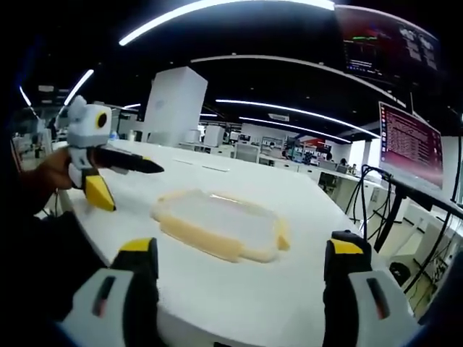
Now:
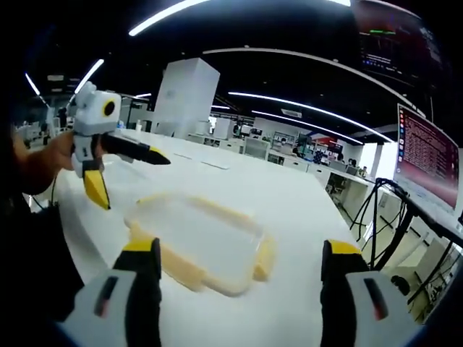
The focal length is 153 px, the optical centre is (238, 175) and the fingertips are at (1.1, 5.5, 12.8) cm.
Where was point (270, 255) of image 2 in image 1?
[287, 230]
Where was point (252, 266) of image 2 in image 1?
[275, 239]
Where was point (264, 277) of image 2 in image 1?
[287, 247]
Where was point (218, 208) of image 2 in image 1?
[233, 199]
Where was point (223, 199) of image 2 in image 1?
[234, 194]
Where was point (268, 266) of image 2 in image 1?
[288, 238]
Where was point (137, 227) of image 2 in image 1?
[169, 218]
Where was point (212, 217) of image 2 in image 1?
[230, 207]
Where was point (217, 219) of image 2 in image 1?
[234, 208]
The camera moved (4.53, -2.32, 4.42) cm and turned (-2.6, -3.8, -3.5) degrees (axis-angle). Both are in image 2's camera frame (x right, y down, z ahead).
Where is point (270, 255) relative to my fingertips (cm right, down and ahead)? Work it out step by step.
Same point in image 1: (287, 230)
Lens distortion: too large to triangulate
Estimated depth ≈ 18.2 cm
Right of the camera ≈ 4.2 cm
Down from the camera ≈ 10.7 cm
From the fingertips = (right, down, depth) − fingertips = (4.2, 10.7, 18.2) − (1.1, 5.5, 12.8) = (3.1, 5.2, 5.4) cm
Would closing now pinch that exact spot? no
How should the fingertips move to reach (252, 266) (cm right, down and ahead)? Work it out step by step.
Same point in image 1: (275, 239)
Lens distortion: too large to triangulate
Estimated depth ≈ 15.8 cm
Right of the camera ≈ 1.6 cm
Down from the camera ≈ 10.8 cm
From the fingertips = (right, down, depth) − fingertips = (1.6, 10.8, 15.8) − (1.1, 5.5, 12.8) = (0.5, 5.3, 3.0) cm
Would closing now pinch that exact spot? no
